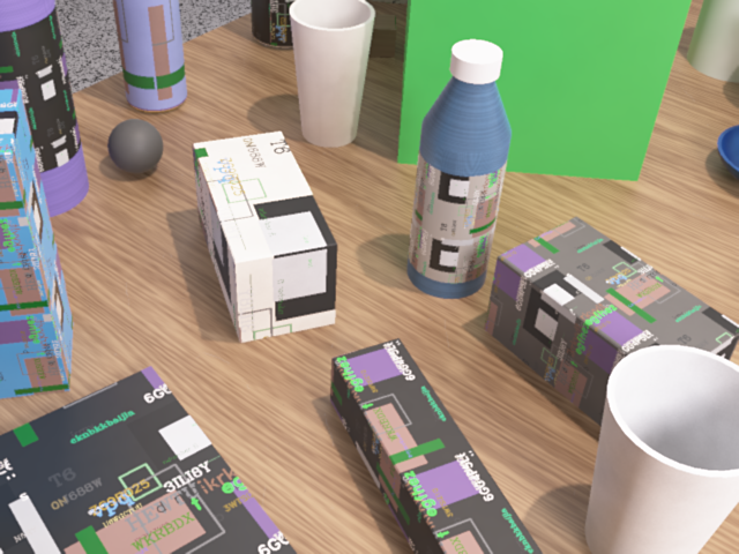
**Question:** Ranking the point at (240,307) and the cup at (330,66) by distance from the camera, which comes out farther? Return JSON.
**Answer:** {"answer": "cup at (330,66)"}

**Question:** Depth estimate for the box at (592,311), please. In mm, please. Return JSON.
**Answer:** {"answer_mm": 534}

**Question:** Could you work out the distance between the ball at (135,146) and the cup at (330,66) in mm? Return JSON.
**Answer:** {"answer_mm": 163}

